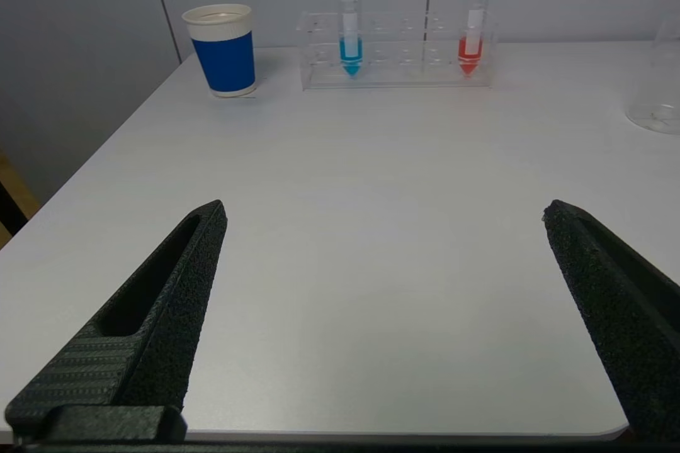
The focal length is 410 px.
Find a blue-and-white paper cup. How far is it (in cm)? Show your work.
Location: (219, 22)
Endpoints: (196, 52), (252, 49)
Apparent span = √((252 − 196)² + (52 − 49)²) = 56 px
Real span ≈ 6.5 cm
Depth = focal length × real span / apparent span = 410 × 6.5 / 56 = 47.6 cm
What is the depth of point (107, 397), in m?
0.06
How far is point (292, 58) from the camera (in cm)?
60.7
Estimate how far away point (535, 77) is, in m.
0.53
